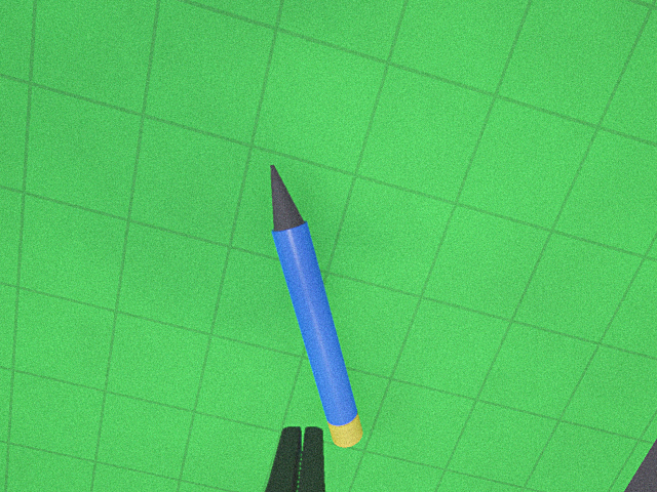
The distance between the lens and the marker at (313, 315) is 15.5 cm.
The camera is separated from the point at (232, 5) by 13.9 cm.
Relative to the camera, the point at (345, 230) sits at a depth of 16.2 cm.
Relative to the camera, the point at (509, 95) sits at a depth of 14.7 cm.
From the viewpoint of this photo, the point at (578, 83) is 14.6 cm away.
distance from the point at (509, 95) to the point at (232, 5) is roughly 11.5 cm
